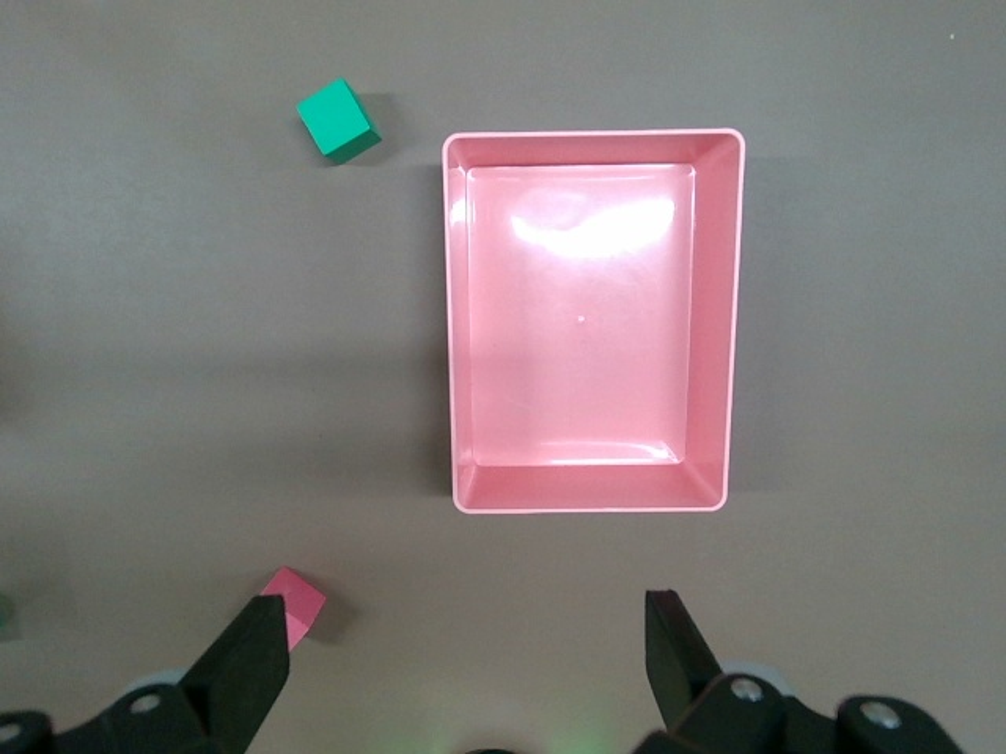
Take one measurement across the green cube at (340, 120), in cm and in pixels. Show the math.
Real size ≈ 5.1 cm
Opposite edges: (312, 138), (362, 108)
Size in pixels = sqrt((362 - 312)^2 + (138 - 108)^2) = 58 px
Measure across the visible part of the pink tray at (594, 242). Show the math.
Real size ≈ 32.6 cm
Opposite edges: (593, 132), (599, 508)
Size in pixels = sqrt((599 - 593)^2 + (508 - 132)^2) = 376 px
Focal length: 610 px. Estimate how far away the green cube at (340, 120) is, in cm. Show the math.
Distance from the camera = focal length * real size / size in pixels = 610 * 5.1 / 58 = 53.6 cm
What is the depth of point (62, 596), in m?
0.679
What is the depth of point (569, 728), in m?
0.696
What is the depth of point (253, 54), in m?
0.562
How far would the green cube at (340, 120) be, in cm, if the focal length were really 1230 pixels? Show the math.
Distance from the camera = focal length * real size / size in pixels = 1230 * 5.1 / 58 = 108.2 cm
